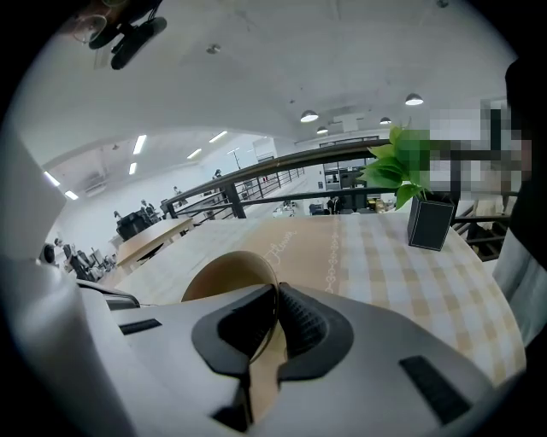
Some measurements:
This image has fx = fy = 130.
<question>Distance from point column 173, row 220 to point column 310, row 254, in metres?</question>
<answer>That's roughly 1.650m.</answer>
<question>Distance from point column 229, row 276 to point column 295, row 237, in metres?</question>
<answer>That's roughly 0.281m.</answer>
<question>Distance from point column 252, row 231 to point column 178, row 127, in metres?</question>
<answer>That's roughly 2.418m.</answer>
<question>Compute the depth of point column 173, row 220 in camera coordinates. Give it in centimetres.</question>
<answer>I'd say 130.0cm.</answer>
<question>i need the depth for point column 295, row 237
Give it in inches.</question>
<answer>15.8in from the camera.</answer>
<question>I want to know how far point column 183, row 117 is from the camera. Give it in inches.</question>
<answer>About 58.6in.</answer>
